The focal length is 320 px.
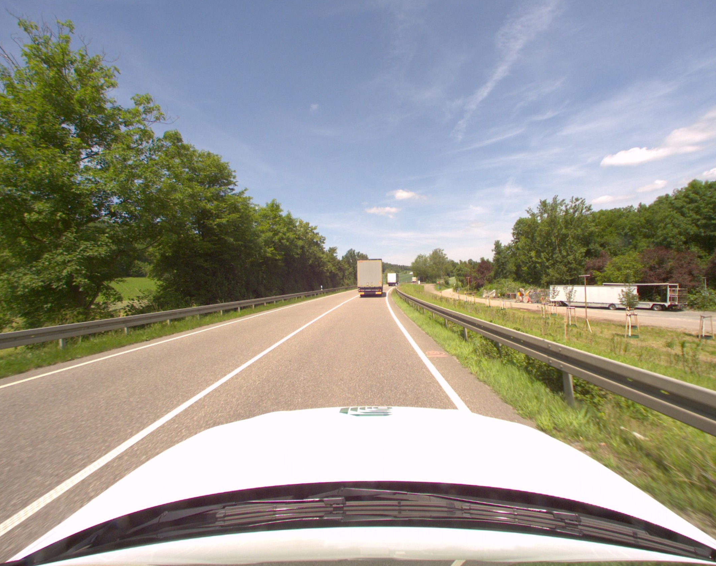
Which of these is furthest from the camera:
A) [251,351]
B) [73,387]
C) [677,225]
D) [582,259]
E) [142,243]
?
[582,259]

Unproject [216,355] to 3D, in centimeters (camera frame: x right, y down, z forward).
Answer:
(-311, 158, 719)

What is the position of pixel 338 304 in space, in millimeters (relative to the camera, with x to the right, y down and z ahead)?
(-1386, 1541, 23397)

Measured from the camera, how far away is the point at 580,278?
61001 millimetres

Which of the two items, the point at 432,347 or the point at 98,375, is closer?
the point at 98,375

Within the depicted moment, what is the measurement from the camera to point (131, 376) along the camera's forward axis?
5631mm

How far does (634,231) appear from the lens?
64546 mm

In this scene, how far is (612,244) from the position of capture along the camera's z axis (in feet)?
200

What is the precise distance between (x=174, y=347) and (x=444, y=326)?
7343 mm

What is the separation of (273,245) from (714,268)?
178 ft

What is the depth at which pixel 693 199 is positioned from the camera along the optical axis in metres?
47.1

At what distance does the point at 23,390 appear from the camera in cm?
510

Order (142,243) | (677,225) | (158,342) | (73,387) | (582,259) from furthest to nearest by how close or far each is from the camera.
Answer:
1. (582,259)
2. (677,225)
3. (142,243)
4. (158,342)
5. (73,387)

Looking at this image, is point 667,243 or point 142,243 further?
point 667,243

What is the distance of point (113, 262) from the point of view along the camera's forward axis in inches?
629

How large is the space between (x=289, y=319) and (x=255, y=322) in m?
1.46

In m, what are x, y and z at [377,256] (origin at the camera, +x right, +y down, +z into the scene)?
(1.90, -2.64, 32.59)

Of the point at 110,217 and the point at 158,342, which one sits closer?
the point at 158,342

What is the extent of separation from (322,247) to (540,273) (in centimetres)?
4610

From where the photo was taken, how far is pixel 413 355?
6770 mm

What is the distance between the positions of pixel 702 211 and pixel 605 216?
72.4 ft

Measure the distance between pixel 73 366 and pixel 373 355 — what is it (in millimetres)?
5994

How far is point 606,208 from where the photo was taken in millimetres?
74674
